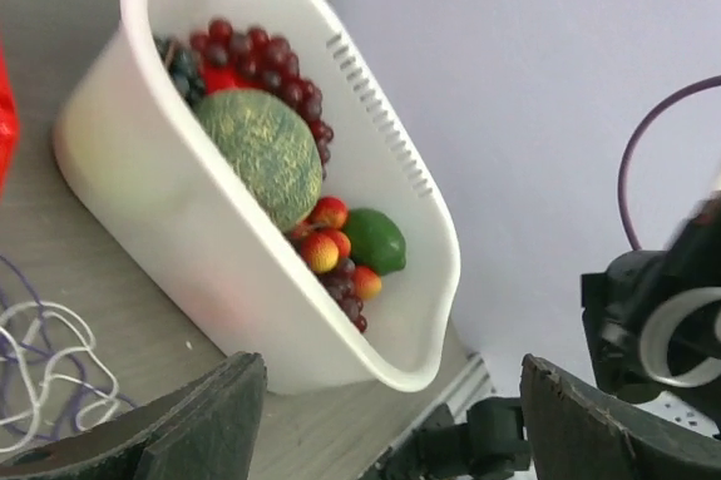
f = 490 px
Going to the melon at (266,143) and then back again, does the gripper move leftward first, in the camera's view?
a. yes
b. no
a
Starting from the middle of the photo, should the arm slide left or right to avoid the red tray at (9,122)?
a. right
b. left
a
